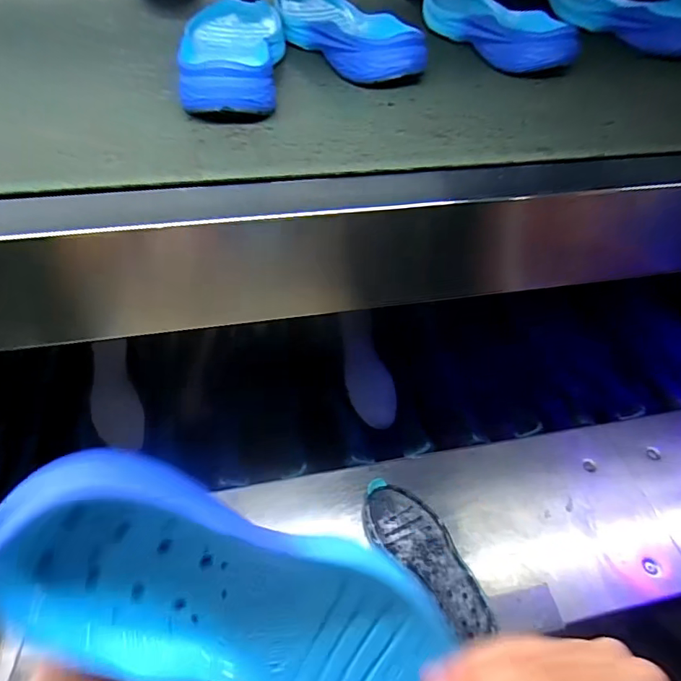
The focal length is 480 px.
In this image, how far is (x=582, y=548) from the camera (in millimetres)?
596

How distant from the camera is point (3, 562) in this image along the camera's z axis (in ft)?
0.616

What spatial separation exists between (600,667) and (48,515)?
0.754 feet

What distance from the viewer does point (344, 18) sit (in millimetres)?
565

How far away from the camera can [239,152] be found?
1.244 ft

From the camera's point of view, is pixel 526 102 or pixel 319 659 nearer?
pixel 319 659

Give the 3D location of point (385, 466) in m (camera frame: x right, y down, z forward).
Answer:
(0.062, 0.175, 0.647)

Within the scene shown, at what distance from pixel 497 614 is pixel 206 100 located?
0.603 meters

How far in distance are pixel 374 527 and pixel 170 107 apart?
493mm

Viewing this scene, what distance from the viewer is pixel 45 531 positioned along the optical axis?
198mm

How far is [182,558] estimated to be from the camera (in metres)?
0.220

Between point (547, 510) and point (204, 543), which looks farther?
point (547, 510)

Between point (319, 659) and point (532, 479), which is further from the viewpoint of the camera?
point (532, 479)

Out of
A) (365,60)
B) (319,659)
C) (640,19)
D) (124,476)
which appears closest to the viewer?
(124,476)

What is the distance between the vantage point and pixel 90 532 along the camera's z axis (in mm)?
207

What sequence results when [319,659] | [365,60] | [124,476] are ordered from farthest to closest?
[365,60] > [319,659] > [124,476]

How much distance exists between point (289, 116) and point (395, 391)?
1.510ft

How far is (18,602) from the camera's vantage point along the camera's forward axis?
0.623 feet

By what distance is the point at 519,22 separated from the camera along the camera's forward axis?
1.866ft

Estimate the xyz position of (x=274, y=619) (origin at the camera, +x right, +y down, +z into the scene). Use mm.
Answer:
(-34, 142, 236)

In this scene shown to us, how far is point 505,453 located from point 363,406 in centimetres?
22.2

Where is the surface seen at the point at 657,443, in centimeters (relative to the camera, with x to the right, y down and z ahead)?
(48.5, 15.9, 72.3)

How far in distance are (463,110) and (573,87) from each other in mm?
134
